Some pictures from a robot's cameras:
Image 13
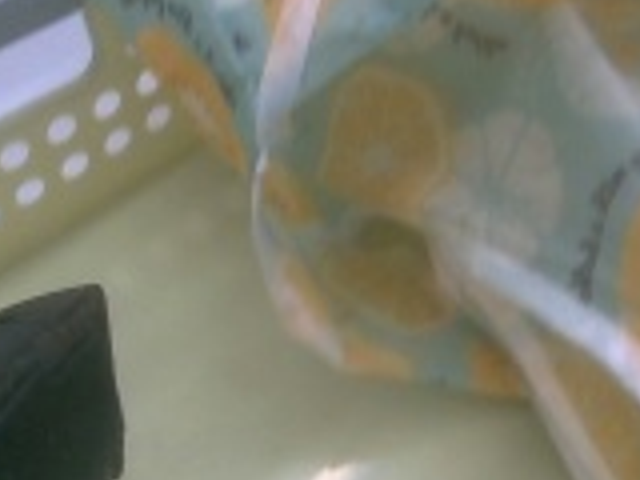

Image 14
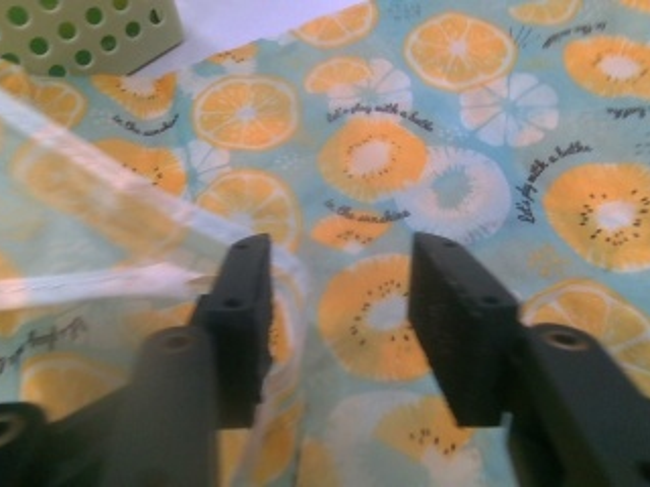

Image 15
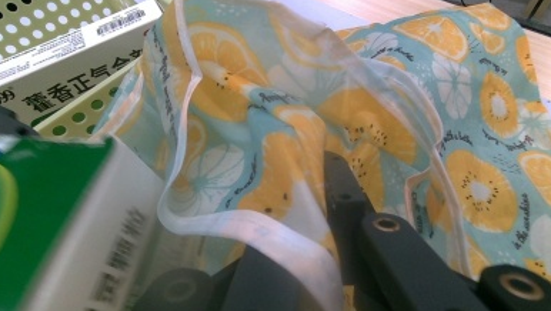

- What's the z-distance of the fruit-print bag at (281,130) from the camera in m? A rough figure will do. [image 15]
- About 0.09 metres.
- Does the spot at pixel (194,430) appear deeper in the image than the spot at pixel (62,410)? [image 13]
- Yes.
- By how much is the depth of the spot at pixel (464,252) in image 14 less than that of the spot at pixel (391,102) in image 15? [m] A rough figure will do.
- 0.05 metres.
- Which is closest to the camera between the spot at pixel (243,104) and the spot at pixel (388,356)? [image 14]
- The spot at pixel (388,356).
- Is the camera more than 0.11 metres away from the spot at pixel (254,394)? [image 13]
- Yes.
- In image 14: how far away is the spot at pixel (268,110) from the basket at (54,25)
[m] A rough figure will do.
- About 0.11 metres.
